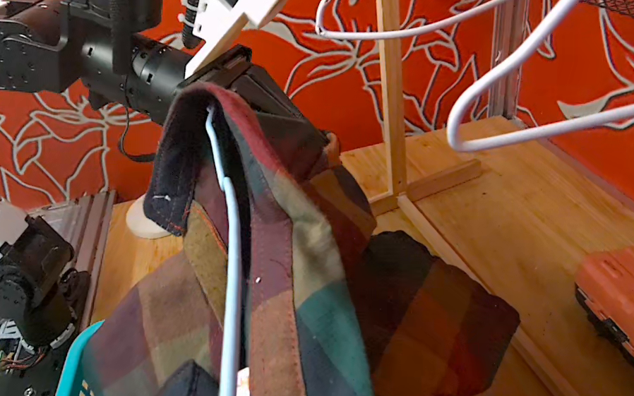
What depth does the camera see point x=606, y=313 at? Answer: Approx. 524 millimetres
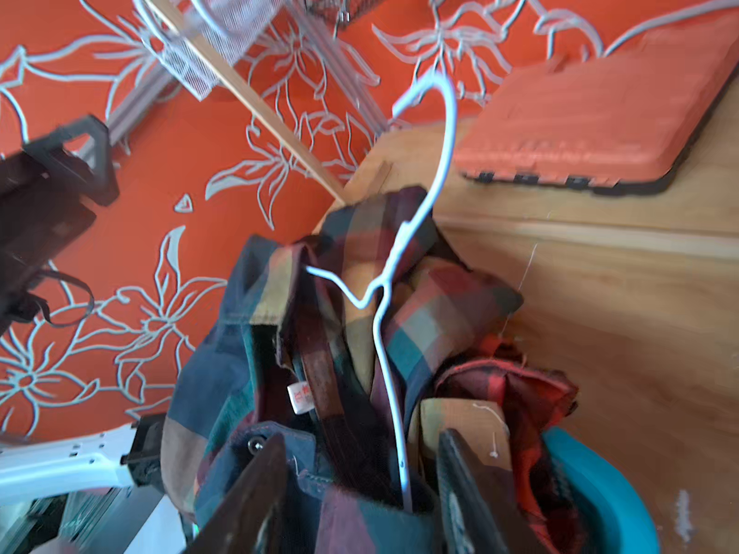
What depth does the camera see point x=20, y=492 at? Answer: Approx. 387 millimetres
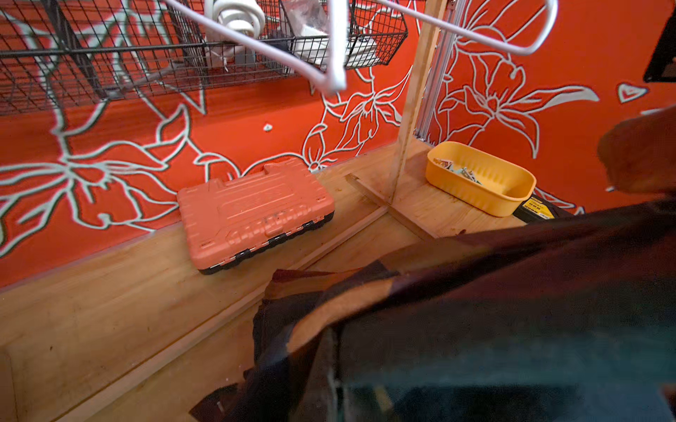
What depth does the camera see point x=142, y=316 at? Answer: Approx. 353 millimetres
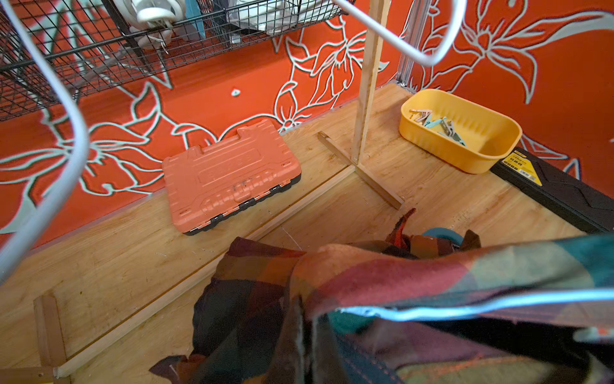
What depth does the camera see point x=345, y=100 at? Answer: Approx. 713 millimetres
